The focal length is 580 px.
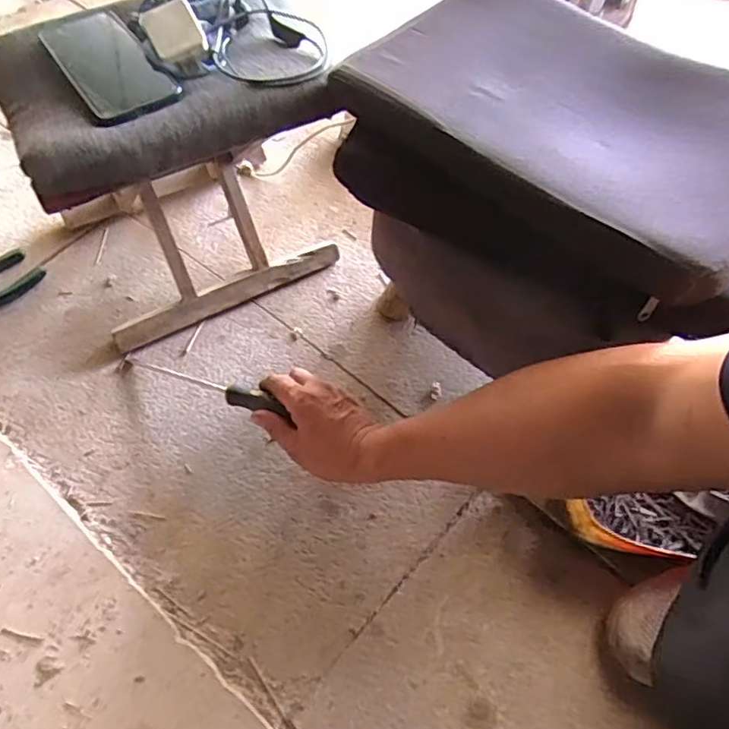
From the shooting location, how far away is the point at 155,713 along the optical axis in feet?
1.586

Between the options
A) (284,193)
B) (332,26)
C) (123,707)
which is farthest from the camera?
(332,26)

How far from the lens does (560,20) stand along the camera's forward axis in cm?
52.1

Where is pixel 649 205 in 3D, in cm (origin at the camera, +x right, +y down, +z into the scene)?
(19.6, -11.1, 41.2)

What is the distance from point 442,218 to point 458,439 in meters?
0.174

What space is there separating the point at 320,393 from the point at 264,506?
138 mm

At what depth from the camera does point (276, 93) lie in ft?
1.635

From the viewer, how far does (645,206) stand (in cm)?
41.2

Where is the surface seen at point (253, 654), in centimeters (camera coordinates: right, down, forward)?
(-9.9, 25.3, 52.3)

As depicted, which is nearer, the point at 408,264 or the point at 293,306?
the point at 408,264

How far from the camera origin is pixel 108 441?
611mm

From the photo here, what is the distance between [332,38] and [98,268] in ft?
3.245

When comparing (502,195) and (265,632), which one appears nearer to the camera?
(502,195)

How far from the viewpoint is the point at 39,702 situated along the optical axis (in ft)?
1.572

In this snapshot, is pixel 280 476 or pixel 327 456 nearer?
pixel 327 456

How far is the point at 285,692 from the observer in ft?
1.674

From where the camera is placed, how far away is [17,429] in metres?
0.606

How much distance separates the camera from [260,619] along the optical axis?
0.538m

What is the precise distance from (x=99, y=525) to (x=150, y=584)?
0.080 metres

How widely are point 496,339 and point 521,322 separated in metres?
0.044

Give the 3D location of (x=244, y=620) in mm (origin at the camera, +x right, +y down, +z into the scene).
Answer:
(-109, 231, 536)

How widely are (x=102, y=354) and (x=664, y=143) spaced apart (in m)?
0.599

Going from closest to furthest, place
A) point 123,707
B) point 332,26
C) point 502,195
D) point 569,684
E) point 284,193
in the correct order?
point 502,195 < point 123,707 < point 569,684 < point 284,193 < point 332,26
